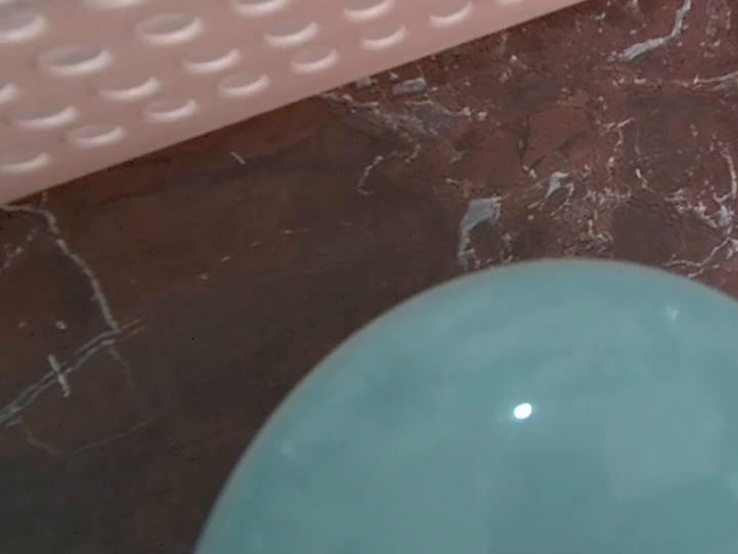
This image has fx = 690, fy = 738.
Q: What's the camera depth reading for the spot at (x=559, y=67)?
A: 158 millimeters
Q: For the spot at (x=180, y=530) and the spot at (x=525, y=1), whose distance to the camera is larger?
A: the spot at (x=180, y=530)
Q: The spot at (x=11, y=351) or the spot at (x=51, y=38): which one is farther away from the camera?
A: the spot at (x=11, y=351)
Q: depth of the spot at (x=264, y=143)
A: 172 millimeters
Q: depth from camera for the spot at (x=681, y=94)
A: 151 millimeters
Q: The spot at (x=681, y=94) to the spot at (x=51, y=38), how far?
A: 124 millimeters
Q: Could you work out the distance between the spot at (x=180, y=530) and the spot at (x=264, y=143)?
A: 81 millimeters
